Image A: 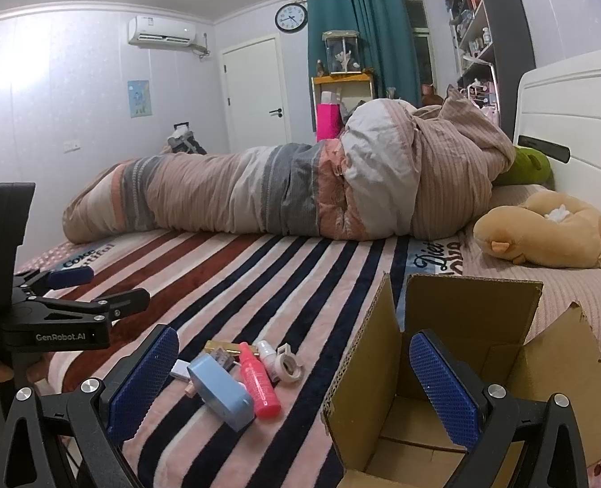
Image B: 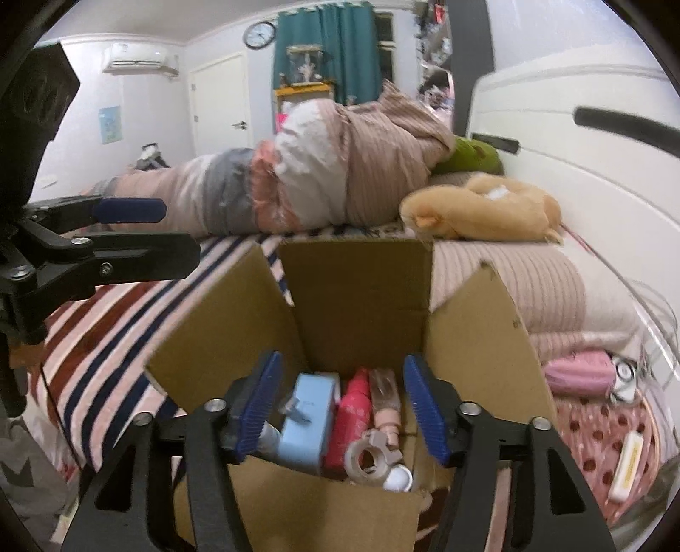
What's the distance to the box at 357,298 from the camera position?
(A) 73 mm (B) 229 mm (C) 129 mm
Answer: (B)
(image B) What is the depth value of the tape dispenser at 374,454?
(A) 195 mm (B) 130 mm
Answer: (A)
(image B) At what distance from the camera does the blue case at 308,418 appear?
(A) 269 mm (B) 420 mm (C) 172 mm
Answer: (C)
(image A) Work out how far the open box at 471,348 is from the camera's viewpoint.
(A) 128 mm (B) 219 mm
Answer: (B)
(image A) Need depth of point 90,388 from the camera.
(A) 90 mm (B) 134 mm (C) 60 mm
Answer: (C)
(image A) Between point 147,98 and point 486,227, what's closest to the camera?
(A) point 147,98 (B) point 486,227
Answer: (B)
